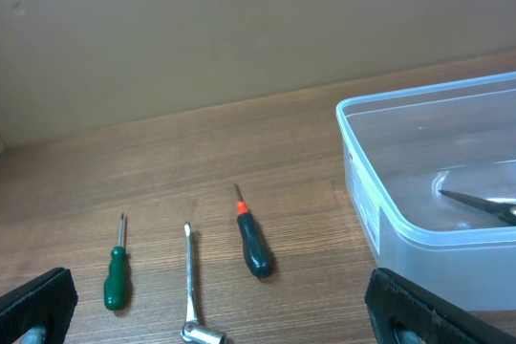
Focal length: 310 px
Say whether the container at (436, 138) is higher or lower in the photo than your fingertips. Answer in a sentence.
The container at (436, 138) is higher in the photo.
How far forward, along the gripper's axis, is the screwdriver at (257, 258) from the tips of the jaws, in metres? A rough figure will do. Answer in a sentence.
Ignoring sideways offset, the screwdriver at (257, 258) is ahead of the fingertips along the approach axis by 0.14 metres.
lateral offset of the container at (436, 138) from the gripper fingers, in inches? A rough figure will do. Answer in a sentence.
Compared with the fingertips, the container at (436, 138) sits off to the side by 9 inches right.
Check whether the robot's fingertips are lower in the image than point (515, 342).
No.
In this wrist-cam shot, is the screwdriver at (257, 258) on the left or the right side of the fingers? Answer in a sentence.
Measured against the claw, the screwdriver at (257, 258) lies right.
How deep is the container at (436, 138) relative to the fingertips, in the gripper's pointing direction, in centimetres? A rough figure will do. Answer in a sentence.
Along the tool axis, the container at (436, 138) sits beyond the tool tip by 23 centimetres.
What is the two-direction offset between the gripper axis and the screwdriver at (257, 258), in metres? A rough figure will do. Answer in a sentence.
The in-plane displacement from the gripper axis to the screwdriver at (257, 258) amounts to 0.03 metres right and 0.12 metres down.
